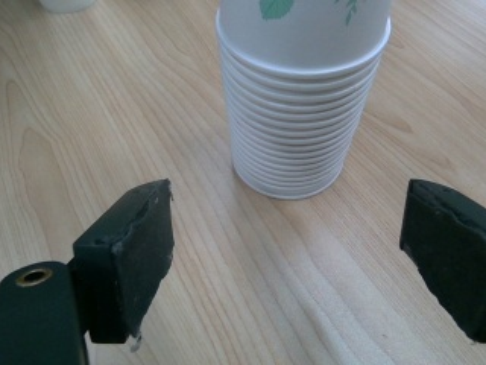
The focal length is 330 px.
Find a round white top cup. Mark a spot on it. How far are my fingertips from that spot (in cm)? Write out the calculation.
Where the fingertips would meet: pixel (286, 201), depth ≈ 11.2 cm
Round white top cup: pixel (304, 35), depth ≈ 11.1 cm
Ahead = object depth − fingertip depth = 11.1 − 11.2 = -0.1 cm
Right of the fingertips ≈ 0.6 cm
Down from the fingertips ≈ -5.6 cm
Straight-line distance = √(ahead² + right² + down²) = √((-0.1)² + 0.6² + (-5.6)²) = 5.6 cm
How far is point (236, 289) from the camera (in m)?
0.172
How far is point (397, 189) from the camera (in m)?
0.202
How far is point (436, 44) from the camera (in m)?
0.276
